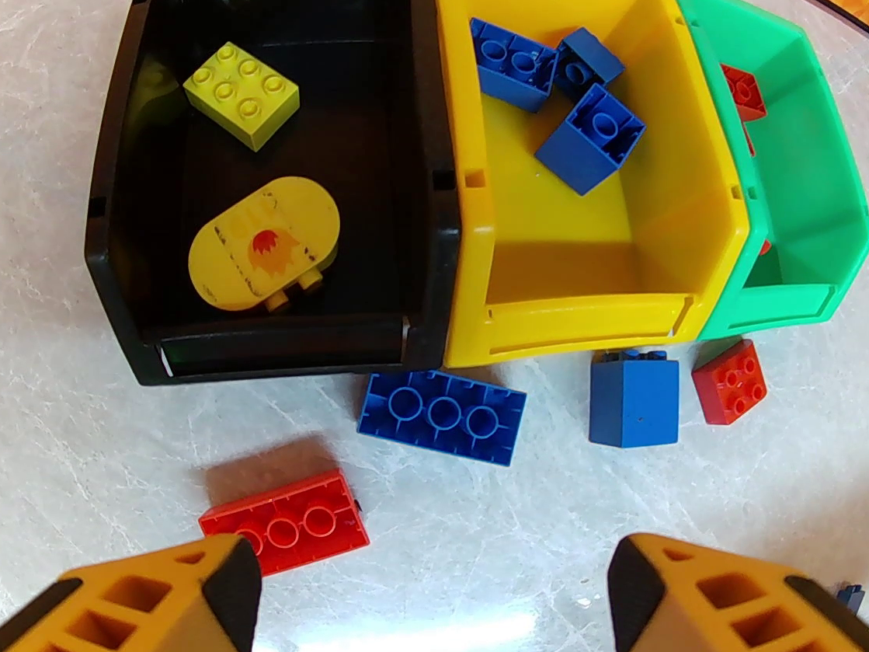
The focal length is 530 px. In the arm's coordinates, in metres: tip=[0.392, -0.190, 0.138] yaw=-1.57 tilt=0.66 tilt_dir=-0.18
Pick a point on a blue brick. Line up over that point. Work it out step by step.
Blue brick: at (436, 410)
Going straight down, the gripper lands at: (351, 456)
Offset right in the picture: about 0.033 m
Offset up in the picture: about 0.021 m
Picture right, in the arm's axes = (cos(yaw), sin(yaw)) = (cos(-1.57), sin(-1.57)) = (0.001, -1.000)
Picture up, in the arm's axes = (-sin(yaw), cos(yaw)) = (1.000, 0.001)
Move = offset right * picture right + offset up * picture up = 0.033 * (0.001, -1.000) + 0.021 * (1.000, 0.001) = (0.021, -0.033) m
Target = tip + move = (0.392, -0.190) + (0.021, -0.033) = (0.413, -0.223) m
Length of the move = sqrt(0.021^2 + (-0.033)^2) = 0.039 m
Lined up to begin with (within 0.02 m)? 0.039 >= 0.02, so no
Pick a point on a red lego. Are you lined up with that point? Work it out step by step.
Red lego: at (308, 521)
Going straight down, the gripper lands at: (351, 456)
Offset right in the picture: about -0.019 m
Offset up in the picture: about -0.025 m
Picture right, in the arm's axes = (cos(yaw), sin(yaw)) = (cos(-1.57), sin(-1.57)) = (0.001, -1.000)
Picture up, in the arm's axes = (-sin(yaw), cos(yaw)) = (1.000, 0.001)
Move = offset right * picture right + offset up * picture up = -0.019 * (0.001, -1.000) + (-0.025) * (1.000, 0.001) = (-0.025, 0.019) m
Target = tip + move = (0.392, -0.190) + (-0.025, 0.019) = (0.367, -0.171) m
Length of the move = sqrt((-0.025)^2 + 0.019^2) = 0.031 m
Lined up (within 0.02 m)? 0.031 >= 0.02, so no
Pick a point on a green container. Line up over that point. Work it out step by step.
Green container: at (801, 184)
Going straight down, the gripper lands at: (351, 456)
Offset right in the picture: about 0.257 m
Offset up in the picture: about 0.139 m
Picture right, in the arm's axes = (cos(yaw), sin(yaw)) = (cos(-1.57), sin(-1.57)) = (0.001, -1.000)
Picture up, in the arm's axes = (-sin(yaw), cos(yaw)) = (1.000, 0.001)
Move = offset right * picture right + offset up * picture up = 0.257 * (0.001, -1.000) + 0.139 * (1.000, 0.001) = (0.139, -0.257) m
Target = tip + move = (0.392, -0.190) + (0.139, -0.257) = (0.531, -0.447) m
Length of the move = sqrt(0.139^2 + (-0.257)^2) = 0.292 m
Lined up to begin with (within 0.02 m)? 0.292 >= 0.02, so no
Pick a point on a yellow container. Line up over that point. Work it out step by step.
Yellow container: at (632, 261)
Going straight down, the gripper lands at: (351, 456)
Offset right in the picture: about 0.137 m
Offset up in the picture: about 0.090 m
Picture right, in the arm's axes = (cos(yaw), sin(yaw)) = (cos(-1.57), sin(-1.57)) = (0.001, -1.000)
Picture up, in the arm's axes = (-sin(yaw), cos(yaw)) = (1.000, 0.001)
Move = offset right * picture right + offset up * picture up = 0.137 * (0.001, -1.000) + 0.090 * (1.000, 0.001) = (0.090, -0.137) m
Target = tip + move = (0.392, -0.190) + (0.090, -0.137) = (0.482, -0.327) m
Length of the move = sqrt(0.090^2 + (-0.137)^2) = 0.164 m
Lined up to begin with (within 0.02 m)? 0.164 >= 0.02, so no
